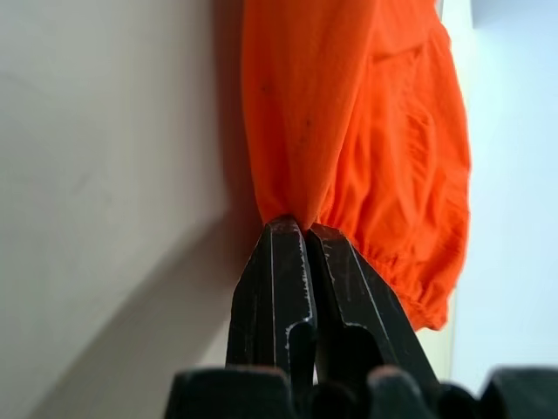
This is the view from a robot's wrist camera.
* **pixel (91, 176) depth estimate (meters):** 0.078
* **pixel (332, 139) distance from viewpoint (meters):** 0.083
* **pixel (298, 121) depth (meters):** 0.084
